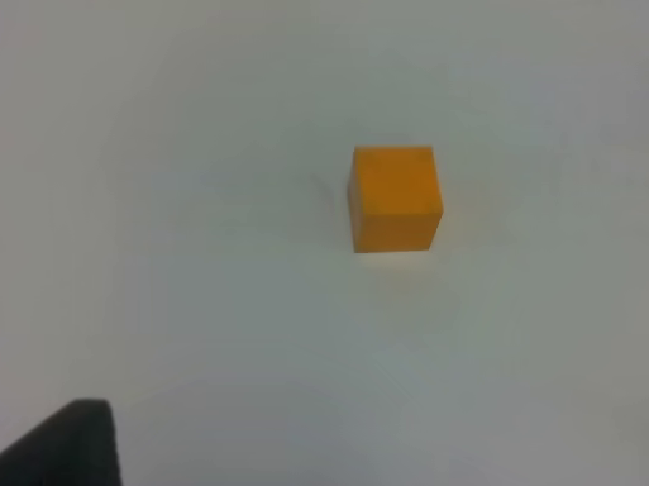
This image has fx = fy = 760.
distance from fingertips to the mid-frame orange block at column 395, row 195: 9.4 inches
